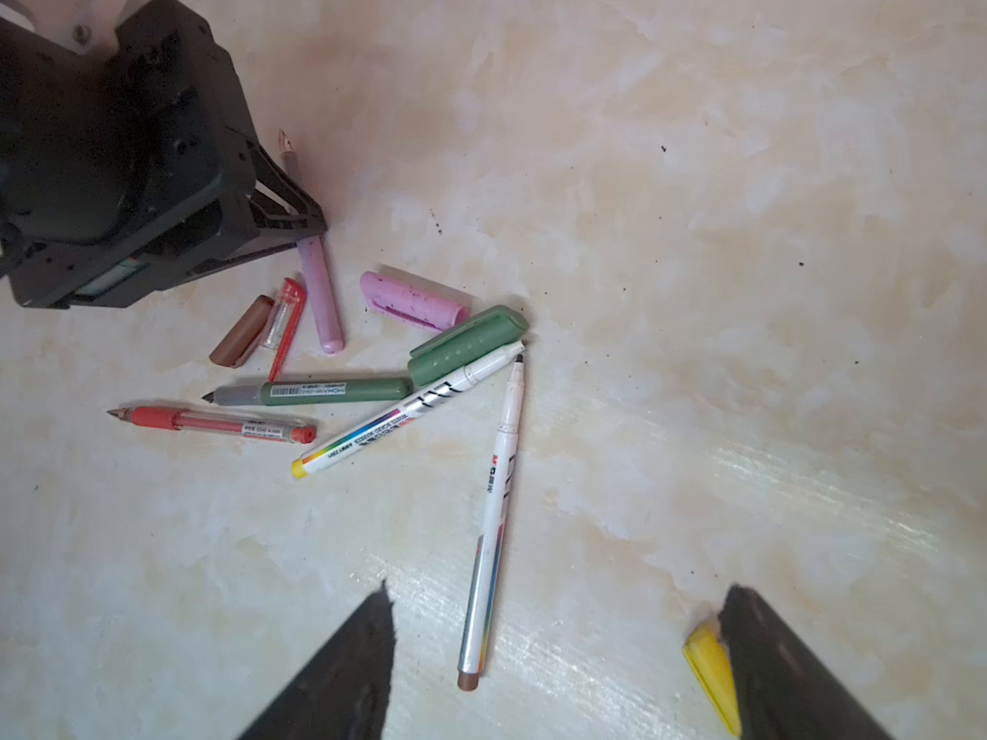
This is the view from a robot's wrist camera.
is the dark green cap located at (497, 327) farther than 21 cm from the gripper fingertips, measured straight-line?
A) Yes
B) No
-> B)
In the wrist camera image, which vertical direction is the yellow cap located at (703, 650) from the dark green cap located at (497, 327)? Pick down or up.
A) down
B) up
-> A)
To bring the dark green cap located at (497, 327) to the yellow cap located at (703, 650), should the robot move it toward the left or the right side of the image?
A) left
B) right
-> B)
